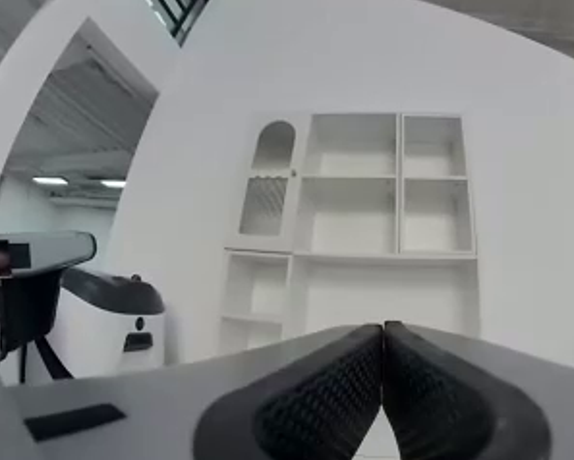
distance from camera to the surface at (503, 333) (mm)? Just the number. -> 966
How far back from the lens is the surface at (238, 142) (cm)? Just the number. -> 162.6
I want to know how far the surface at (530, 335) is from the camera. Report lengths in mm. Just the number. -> 919
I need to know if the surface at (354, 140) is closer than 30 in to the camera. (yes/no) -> no
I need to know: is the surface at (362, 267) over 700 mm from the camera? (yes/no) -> yes
